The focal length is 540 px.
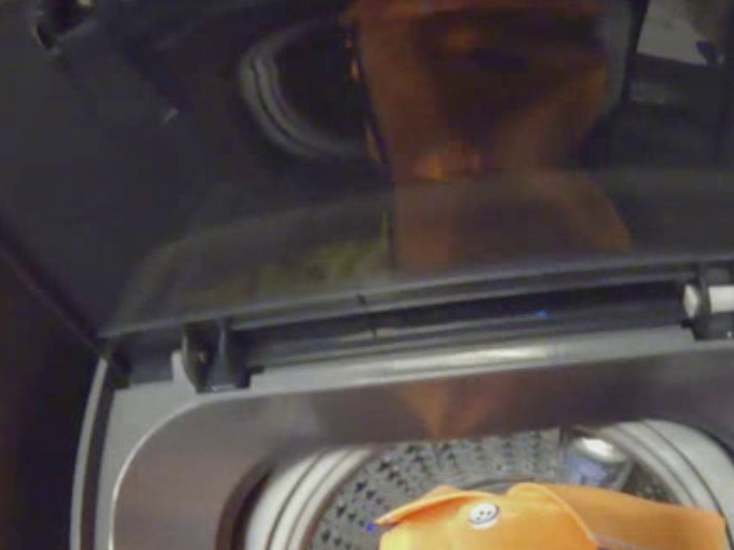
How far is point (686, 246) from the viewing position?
0.652 feet

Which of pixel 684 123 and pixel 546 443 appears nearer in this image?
pixel 684 123

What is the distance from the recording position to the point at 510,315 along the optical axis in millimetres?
217

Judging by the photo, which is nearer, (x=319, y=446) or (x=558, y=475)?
(x=558, y=475)

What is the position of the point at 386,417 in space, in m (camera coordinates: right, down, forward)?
(0.007, 0.071, 0.229)

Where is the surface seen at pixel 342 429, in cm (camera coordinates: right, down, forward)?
(-1.3, 8.0, 23.9)

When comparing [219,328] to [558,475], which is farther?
[219,328]

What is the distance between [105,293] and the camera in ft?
0.813

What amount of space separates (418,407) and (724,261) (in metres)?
0.151

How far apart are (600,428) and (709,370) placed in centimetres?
5.9

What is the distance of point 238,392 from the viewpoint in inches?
9.19

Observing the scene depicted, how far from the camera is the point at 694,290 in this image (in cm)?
19.4

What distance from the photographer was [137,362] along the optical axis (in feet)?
0.889

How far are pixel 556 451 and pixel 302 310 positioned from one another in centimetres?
13.5

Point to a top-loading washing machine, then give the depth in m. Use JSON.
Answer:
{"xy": [174, 508], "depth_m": 0.234}

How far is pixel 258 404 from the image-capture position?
0.232 m

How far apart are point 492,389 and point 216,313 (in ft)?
0.437

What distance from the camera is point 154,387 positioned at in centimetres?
25.6
